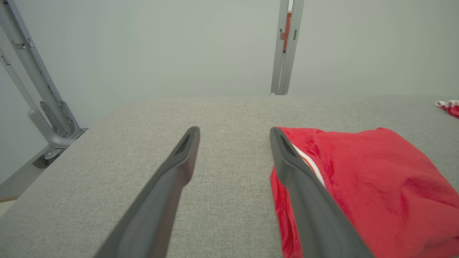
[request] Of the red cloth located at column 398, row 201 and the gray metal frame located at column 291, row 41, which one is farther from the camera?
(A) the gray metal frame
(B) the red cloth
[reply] A
